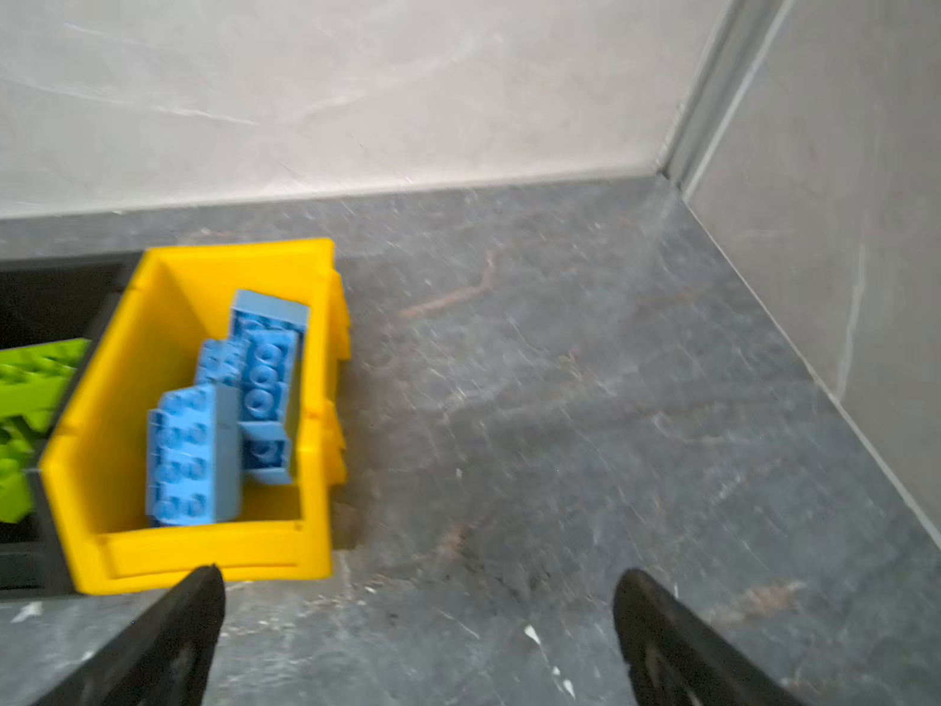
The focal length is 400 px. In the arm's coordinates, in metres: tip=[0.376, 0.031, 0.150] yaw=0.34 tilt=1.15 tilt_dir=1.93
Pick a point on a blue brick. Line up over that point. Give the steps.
Blue brick: pixel (193, 435)
Spot straight below the gripper: (427, 647)
Offset right in the picture ~ -0.115 m
Offset up in the picture ~ 0.078 m
Picture right, in the arm's axes = (cos(yaw), sin(yaw)) = (cos(0.34), sin(0.34)) = (0.943, 0.333)
Picture up, in the arm's axes = (-sin(yaw), cos(yaw)) = (-0.333, 0.943)
Move = offset right * picture right + offset up * picture up = -0.115 * (0.943, 0.333) + 0.078 * (-0.333, 0.943) = (-0.134, 0.035) m
Goal = tip + move = (0.376, 0.031) + (-0.134, 0.035) = (0.242, 0.066) m
Length of the move = sqrt((-0.134)**2 + 0.035**2) = 0.138 m
Lined up before moving (within 0.02 m)? 0.138 >= 0.02, so no
